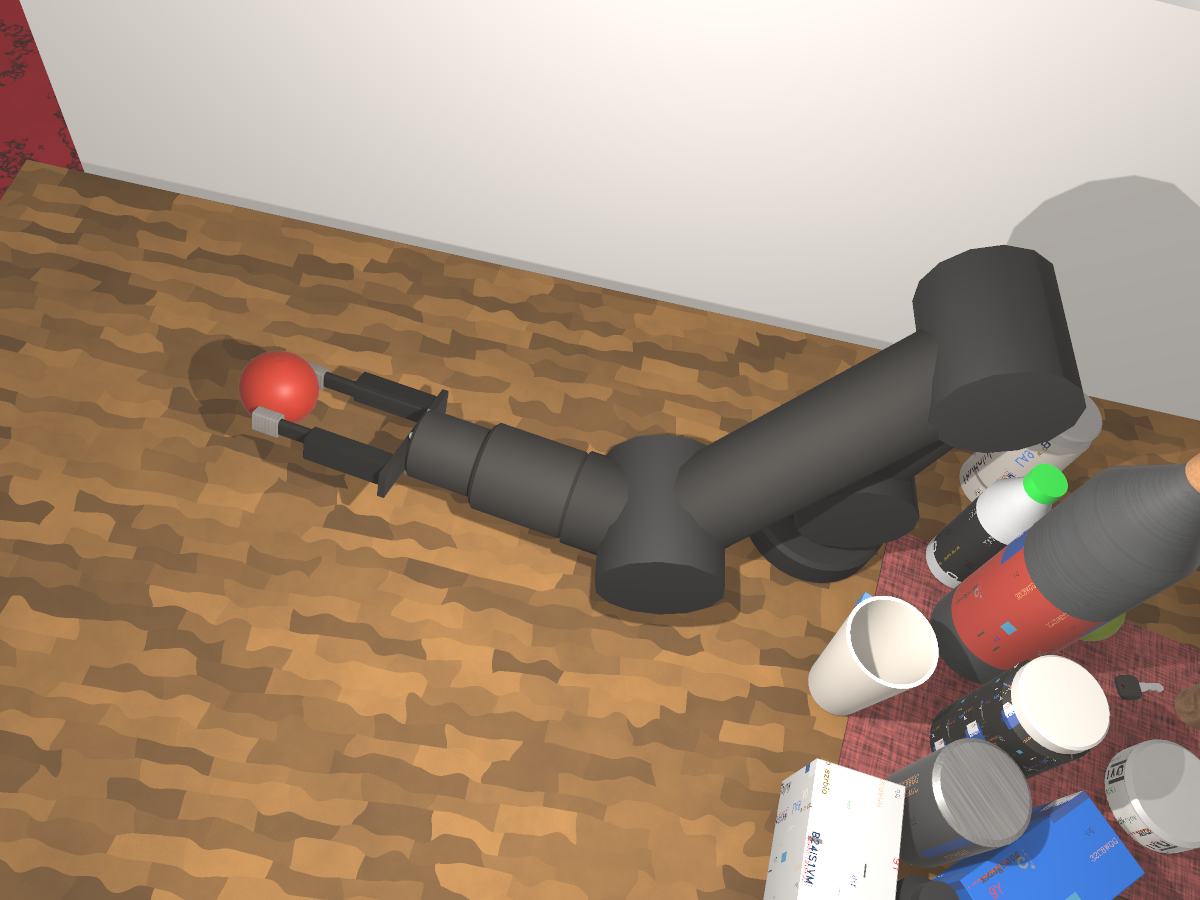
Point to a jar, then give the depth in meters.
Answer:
(1031, 714), 0.683 meters

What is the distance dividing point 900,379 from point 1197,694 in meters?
0.443

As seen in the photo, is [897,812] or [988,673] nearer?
[897,812]

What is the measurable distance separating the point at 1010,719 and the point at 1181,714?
27.2 cm

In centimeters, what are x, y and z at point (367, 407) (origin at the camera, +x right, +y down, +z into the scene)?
(-21.1, -3.9, 88.6)

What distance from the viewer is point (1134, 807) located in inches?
30.67

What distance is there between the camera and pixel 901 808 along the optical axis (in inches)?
27.56

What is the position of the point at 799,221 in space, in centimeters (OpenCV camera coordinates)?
(20.7, -23.7, 101.4)

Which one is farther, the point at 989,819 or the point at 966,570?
the point at 966,570

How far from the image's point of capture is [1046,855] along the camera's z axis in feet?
2.303

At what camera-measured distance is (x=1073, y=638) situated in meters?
0.746

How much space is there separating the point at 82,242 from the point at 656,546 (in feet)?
2.091

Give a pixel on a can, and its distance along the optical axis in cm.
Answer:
(961, 803), 67.6 cm

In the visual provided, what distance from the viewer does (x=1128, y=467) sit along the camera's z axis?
672 mm

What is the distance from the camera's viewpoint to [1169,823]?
773 mm

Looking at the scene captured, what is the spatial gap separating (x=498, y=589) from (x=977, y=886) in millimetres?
419

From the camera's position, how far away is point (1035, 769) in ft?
2.347

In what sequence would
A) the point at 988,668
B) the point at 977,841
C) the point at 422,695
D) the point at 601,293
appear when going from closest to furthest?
the point at 977,841, the point at 422,695, the point at 988,668, the point at 601,293

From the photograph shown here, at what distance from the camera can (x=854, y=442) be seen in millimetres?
671
